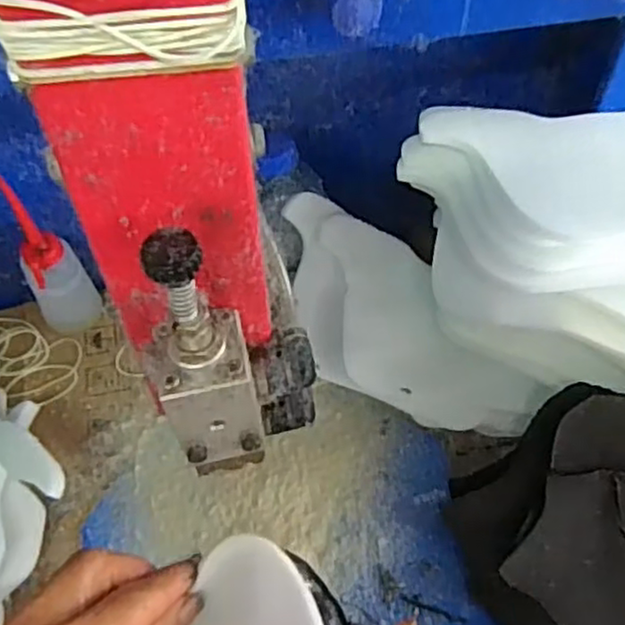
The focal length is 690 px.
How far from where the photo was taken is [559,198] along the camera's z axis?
1.538 ft

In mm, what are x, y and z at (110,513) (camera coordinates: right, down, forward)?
(-157, 157, 550)

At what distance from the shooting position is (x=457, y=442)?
1.905 feet

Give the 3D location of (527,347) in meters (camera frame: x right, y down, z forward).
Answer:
(0.159, 0.025, 0.503)

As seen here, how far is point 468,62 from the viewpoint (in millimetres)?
579

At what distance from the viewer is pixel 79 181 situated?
213 mm

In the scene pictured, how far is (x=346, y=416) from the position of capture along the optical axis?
1.950 feet

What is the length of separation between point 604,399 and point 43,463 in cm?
39.7

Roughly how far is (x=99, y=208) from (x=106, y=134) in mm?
30

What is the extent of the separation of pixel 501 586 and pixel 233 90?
1.365 feet

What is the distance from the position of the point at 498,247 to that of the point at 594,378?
0.390 feet

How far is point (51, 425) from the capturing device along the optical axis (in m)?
0.599

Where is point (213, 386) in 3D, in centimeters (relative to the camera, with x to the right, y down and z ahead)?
(-3.7, 2.8, 26.1)

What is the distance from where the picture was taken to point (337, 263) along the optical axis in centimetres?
57.4

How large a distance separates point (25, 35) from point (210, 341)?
0.120 meters

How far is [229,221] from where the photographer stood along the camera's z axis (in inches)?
9.49

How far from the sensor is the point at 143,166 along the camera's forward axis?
0.702 feet
